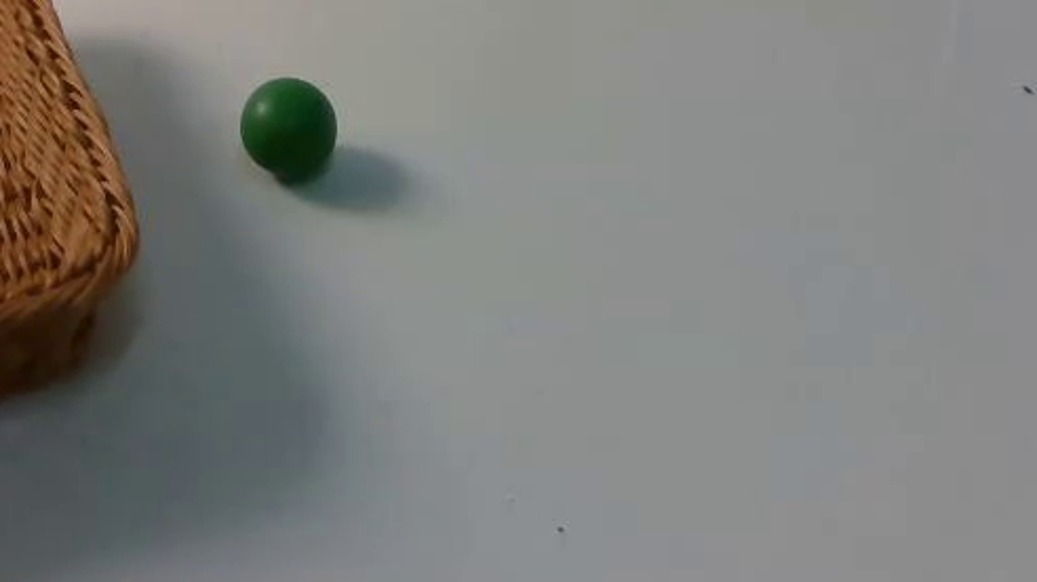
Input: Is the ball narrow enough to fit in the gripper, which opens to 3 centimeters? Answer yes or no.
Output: no
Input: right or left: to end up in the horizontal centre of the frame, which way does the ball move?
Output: right
